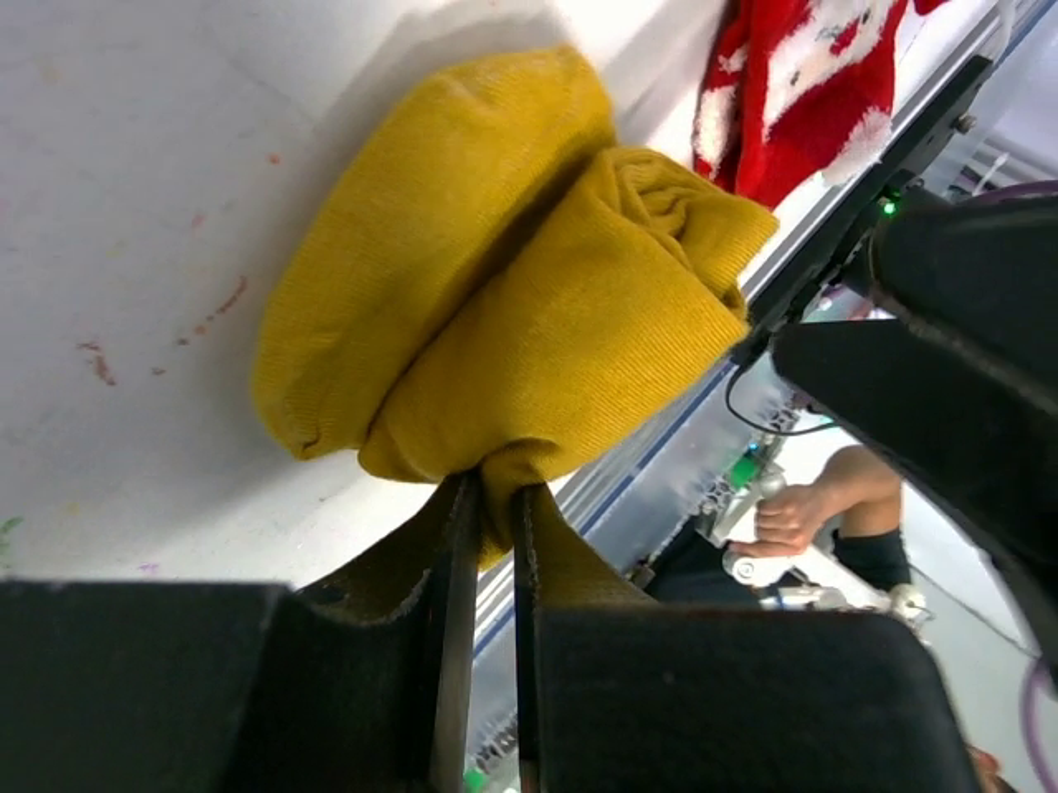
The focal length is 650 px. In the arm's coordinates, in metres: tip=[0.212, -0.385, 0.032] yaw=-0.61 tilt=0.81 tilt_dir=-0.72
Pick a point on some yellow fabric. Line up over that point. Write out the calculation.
Yellow fabric: at (486, 306)
Going straight down, the gripper lands at: (432, 416)
Error right in the image: about 0.009 m
Error up in the image: about 0.042 m
Image right, in the arm's axes = (cos(yaw), sin(yaw)) = (cos(-0.61), sin(-0.61)) = (0.820, -0.573)
Image up, in the arm's axes = (-sin(yaw), cos(yaw)) = (0.573, 0.820)
Move = error right * image right + error up * image up = 0.009 * (0.820, -0.573) + 0.042 * (0.573, 0.820) = (0.031, 0.029) m
Goal = tip + move = (0.212, -0.385) + (0.031, 0.029) = (0.243, -0.356) m
Length of the move = sqrt(0.031^2 + 0.029^2) = 0.042 m
Lined up before moving (within 0.02 m)? 0.042 >= 0.02, so no
